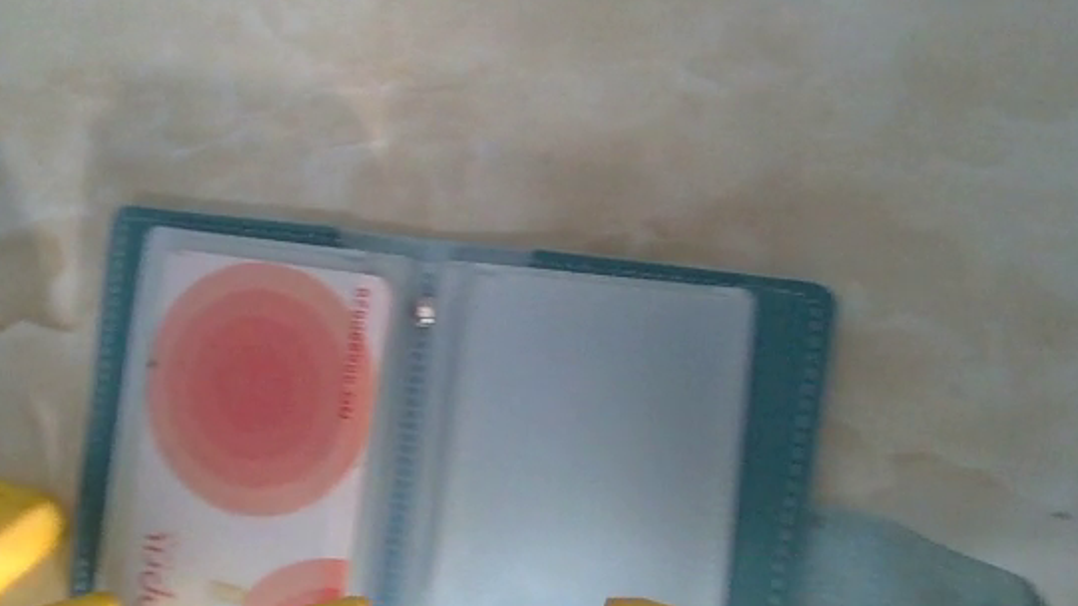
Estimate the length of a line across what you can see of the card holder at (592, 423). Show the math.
Real span ≈ 17.4 cm
Opposite edges: (84, 469), (876, 559)
Span in the image = √((876 − 84)² + (559 − 469)²) = 797 px
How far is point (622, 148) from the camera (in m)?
0.16
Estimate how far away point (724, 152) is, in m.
0.15
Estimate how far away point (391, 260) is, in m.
0.17
